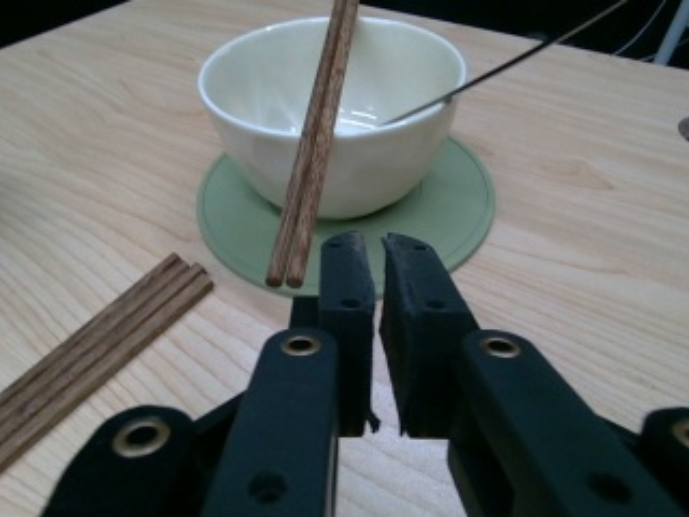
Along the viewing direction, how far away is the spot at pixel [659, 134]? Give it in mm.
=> 293
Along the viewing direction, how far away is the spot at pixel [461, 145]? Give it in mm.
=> 283
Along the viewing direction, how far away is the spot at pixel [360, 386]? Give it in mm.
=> 74
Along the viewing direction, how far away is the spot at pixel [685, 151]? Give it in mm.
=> 280
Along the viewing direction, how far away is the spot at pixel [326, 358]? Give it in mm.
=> 64
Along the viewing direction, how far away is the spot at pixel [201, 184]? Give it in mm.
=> 265
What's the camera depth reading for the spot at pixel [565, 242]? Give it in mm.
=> 230
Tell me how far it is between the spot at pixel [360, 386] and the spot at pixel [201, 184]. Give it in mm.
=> 218
